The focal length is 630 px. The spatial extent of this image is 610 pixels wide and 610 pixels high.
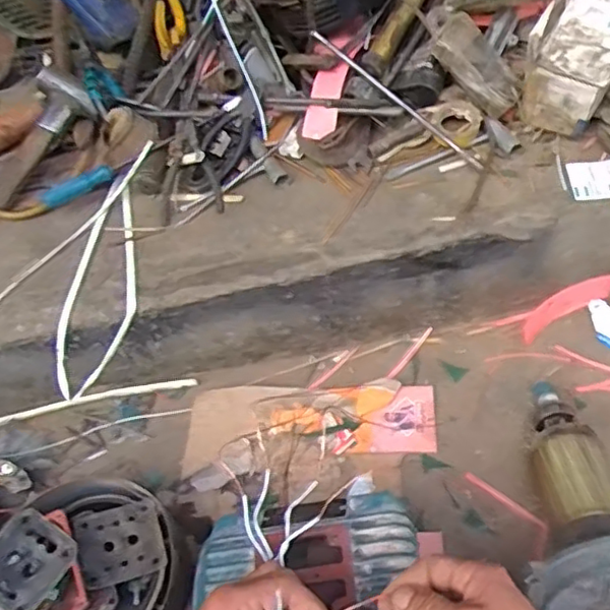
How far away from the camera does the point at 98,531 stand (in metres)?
0.695

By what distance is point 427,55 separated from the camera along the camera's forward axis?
2.748 feet

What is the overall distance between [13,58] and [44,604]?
3.054 ft

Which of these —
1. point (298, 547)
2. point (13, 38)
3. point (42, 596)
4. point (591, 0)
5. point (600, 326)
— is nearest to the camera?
point (298, 547)

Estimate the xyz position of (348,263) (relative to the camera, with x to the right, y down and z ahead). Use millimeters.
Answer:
(54, -50, 760)

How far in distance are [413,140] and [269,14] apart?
270mm

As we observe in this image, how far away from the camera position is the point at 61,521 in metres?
0.686

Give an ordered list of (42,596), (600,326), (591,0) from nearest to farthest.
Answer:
(42,596)
(591,0)
(600,326)

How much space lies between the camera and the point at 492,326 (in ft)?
2.832

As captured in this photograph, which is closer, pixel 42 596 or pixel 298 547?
pixel 298 547

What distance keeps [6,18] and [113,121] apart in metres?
0.435

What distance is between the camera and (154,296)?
0.776 m

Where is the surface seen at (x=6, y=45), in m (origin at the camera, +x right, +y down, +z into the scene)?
(-0.511, -0.449, 1.144)

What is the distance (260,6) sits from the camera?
865 millimetres

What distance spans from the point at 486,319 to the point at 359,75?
374 mm

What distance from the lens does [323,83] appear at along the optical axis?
2.708 ft

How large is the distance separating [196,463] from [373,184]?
426 mm

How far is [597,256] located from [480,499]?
1.179 ft

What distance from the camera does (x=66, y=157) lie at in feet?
3.094

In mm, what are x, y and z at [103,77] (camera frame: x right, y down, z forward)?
(-280, -319, 916)

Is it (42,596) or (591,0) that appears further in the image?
(591,0)

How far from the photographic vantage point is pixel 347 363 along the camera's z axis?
882mm

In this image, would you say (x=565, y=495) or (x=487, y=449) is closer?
(x=565, y=495)
